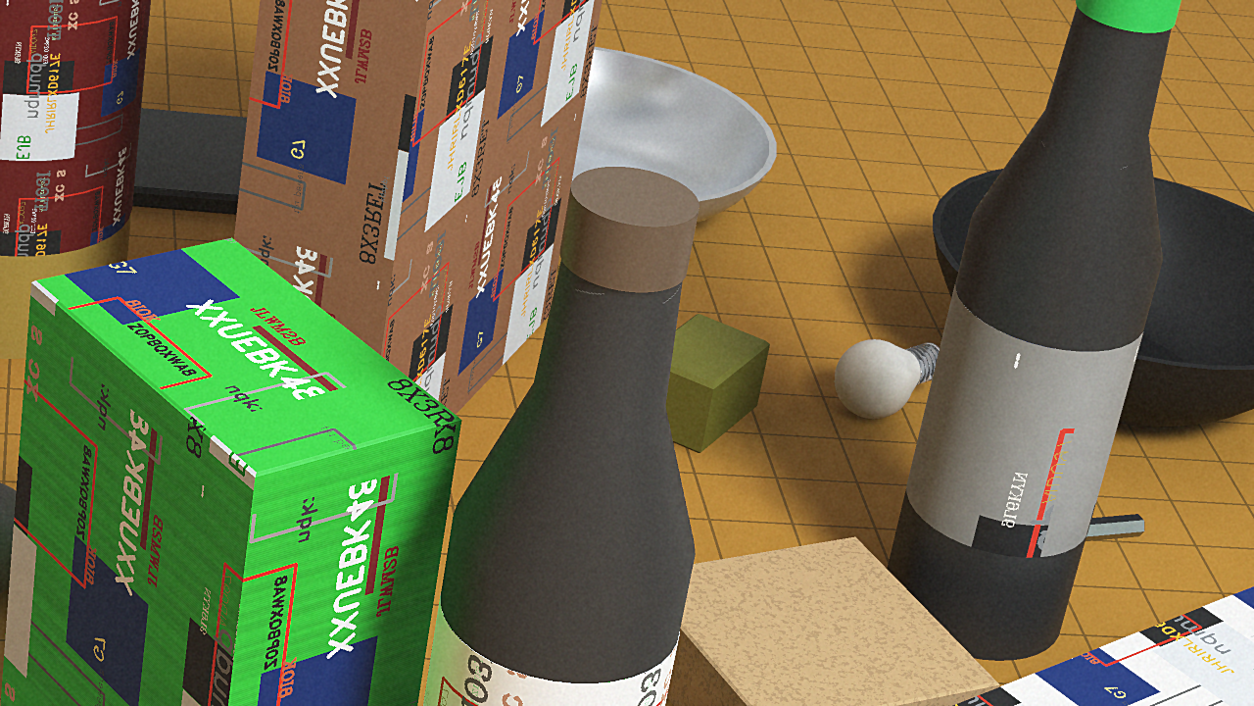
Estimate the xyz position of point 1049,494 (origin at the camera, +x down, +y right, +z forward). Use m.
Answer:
(0.044, 0.132, 0.944)

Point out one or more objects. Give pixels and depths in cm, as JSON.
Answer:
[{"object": "bottle", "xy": [582, 479], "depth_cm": 70.9}]

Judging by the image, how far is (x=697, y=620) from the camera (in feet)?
3.01

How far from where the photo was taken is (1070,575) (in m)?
0.97

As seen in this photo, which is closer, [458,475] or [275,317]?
[275,317]

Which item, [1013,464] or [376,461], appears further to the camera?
[1013,464]

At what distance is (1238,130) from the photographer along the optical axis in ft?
4.55

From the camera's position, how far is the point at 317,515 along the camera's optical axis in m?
0.73

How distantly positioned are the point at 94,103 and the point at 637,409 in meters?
0.36

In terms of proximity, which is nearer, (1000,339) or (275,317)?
(275,317)

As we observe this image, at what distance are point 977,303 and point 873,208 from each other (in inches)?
13.02

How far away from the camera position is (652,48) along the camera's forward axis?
136.3 centimetres

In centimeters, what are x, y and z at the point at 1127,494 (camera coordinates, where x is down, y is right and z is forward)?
(5.1, 17.8, 108.0)

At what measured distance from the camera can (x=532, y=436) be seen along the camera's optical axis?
714 mm

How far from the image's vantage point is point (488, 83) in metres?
0.97

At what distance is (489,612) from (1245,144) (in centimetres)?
74.1

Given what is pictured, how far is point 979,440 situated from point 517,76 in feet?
0.65

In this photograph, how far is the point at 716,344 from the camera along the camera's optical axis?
3.504ft
